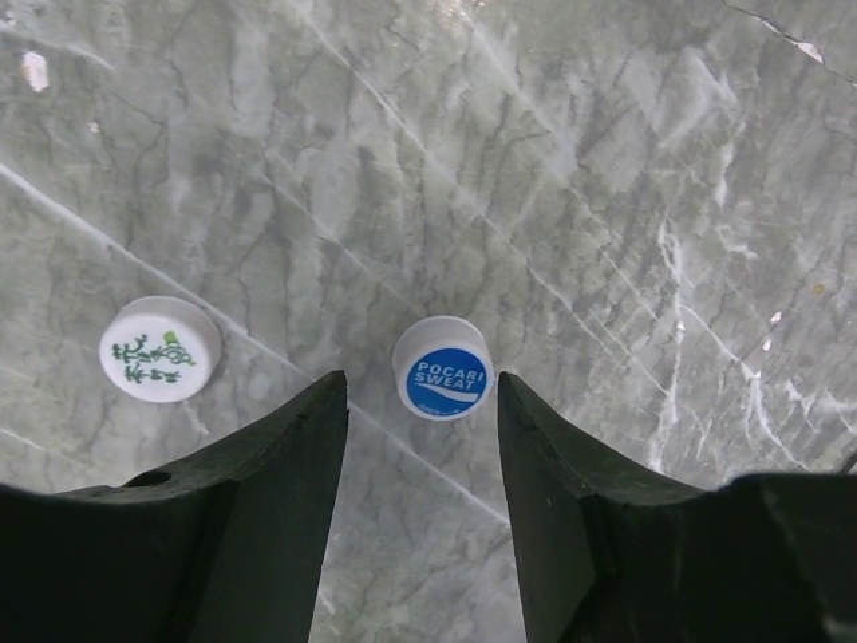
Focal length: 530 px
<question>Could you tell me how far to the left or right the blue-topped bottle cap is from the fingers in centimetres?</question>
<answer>I'd say 0.7cm right.</answer>
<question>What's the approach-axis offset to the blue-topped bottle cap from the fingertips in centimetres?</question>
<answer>Close to 0.7cm.</answer>
